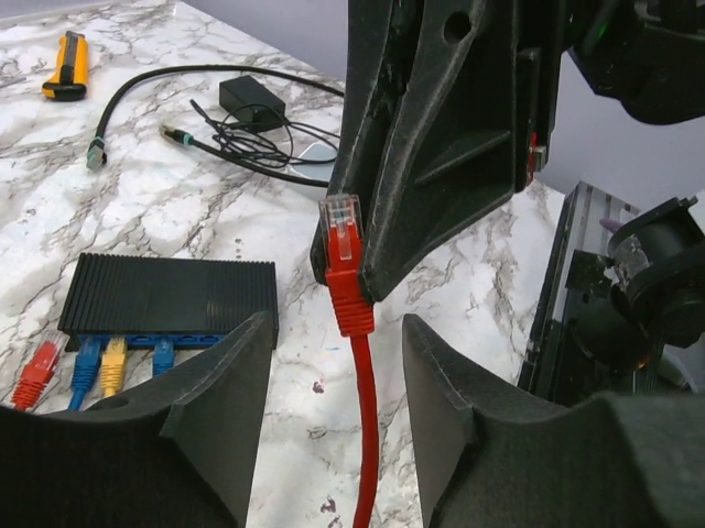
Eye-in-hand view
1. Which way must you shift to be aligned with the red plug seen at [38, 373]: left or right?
left
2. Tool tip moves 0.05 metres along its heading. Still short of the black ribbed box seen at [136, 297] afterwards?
yes
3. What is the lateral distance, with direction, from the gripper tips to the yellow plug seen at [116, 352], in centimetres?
left by 14.8 centimetres
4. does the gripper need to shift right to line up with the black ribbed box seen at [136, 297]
no
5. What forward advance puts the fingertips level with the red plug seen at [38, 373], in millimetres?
39 millimetres
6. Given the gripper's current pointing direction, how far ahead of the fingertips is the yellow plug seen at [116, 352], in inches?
2.2 inches
